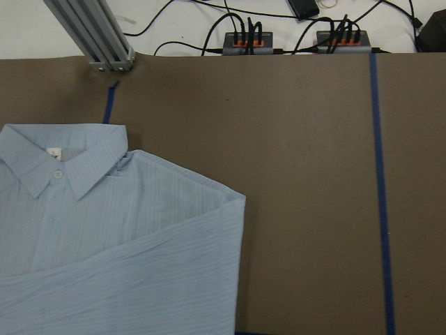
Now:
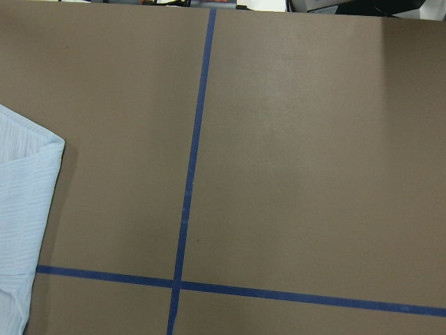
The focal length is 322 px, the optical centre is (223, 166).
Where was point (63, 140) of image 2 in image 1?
[243, 195]
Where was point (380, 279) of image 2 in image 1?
out of view
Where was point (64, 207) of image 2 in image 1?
[253, 266]
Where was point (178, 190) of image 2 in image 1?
[374, 242]
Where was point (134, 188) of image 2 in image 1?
[326, 242]
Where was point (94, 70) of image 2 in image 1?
[260, 122]
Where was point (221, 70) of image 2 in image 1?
[393, 115]
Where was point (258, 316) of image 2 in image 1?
out of view
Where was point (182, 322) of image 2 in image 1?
out of view
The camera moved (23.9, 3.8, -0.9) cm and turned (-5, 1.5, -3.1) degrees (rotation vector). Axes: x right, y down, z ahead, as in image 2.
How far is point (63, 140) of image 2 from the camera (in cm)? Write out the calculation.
Match in image 1: (243, 195)
Lens distortion: small
Corrected for the turn = (243, 195) rotated by (5, -1.5, 3.1) degrees = (234, 168)
Parallax in x = 234 - 63 = 171 px
Pixels from centre = 234 - 223 = 11 px
Depth = (focal length · move right - pixels from centre · move ahead) / parallax = (322 · 23.9 - 11 · (-0.9)) / 171 = (7695.8 - (-9.9)) / 171 = 7705.7 / 171 = 45.1 cm
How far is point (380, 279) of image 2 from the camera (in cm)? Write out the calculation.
Match in image 1: out of view, so can't triangulate
Depth by eye ≈ 39.6 cm
